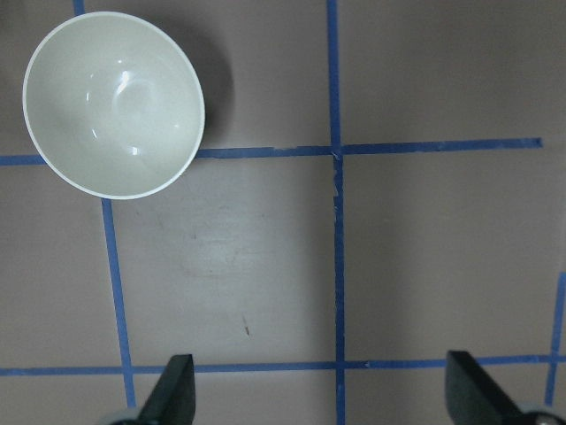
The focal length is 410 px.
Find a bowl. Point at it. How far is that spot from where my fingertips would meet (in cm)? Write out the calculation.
Where the fingertips would meet: at (317, 361), depth ≈ 16.0 cm
Bowl: at (112, 95), depth ≈ 40.5 cm
Forward = object depth − fingertip depth = 40.5 − 16.0 = 24.5 cm
Right of the fingertips ≈ -18.3 cm
Down from the fingertips ≈ -17.5 cm
Distance = √(forward² + right² + down²) = √(24.5² + (-18.3)² + (-17.5)²) = 35.2 cm
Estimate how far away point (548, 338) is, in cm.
45.8
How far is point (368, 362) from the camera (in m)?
0.466
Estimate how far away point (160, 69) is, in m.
0.389
